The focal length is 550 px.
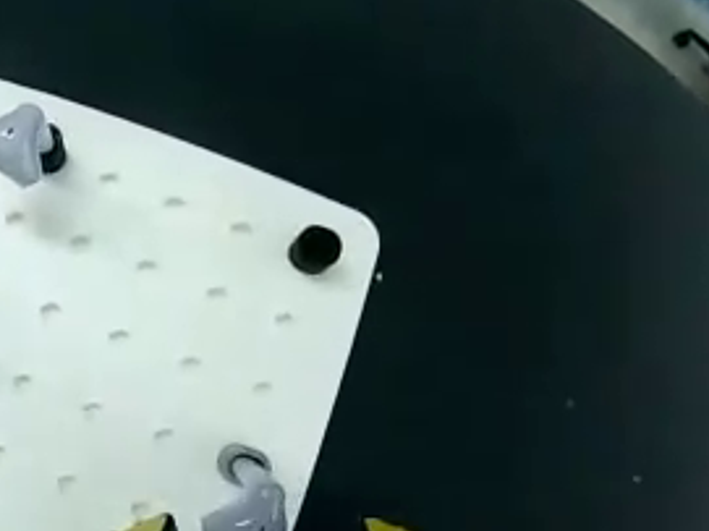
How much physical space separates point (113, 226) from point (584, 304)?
171 millimetres

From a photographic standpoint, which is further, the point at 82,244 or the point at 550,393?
the point at 550,393

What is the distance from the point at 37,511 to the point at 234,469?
53 mm

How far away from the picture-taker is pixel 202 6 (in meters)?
0.18

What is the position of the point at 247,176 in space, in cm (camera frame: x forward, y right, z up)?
(15.6, -3.0, 2.6)

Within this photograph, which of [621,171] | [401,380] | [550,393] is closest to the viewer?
[401,380]

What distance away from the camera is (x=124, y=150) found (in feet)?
0.47

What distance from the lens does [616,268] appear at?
21.7 centimetres

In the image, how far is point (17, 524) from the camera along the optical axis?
10.8 cm

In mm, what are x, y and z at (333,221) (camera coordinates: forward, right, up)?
(163, -6, 13)

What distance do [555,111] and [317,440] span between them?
6.87 inches

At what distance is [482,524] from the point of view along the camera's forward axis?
16.5 cm

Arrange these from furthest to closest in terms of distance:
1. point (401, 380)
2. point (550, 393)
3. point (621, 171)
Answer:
point (621, 171) > point (550, 393) > point (401, 380)

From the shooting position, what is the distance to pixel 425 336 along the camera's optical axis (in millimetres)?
173

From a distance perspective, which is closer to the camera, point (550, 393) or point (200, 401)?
point (200, 401)

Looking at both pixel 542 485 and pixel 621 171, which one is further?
pixel 621 171

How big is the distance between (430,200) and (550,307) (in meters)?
0.06

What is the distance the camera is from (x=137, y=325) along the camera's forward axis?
0.13m

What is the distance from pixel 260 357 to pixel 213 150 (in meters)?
0.07

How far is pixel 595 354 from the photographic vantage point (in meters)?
0.20

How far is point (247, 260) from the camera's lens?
0.15 metres

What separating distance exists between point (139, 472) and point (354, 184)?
0.357ft

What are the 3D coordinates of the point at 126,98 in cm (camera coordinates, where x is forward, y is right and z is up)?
(15.7, -6.9, 5.4)
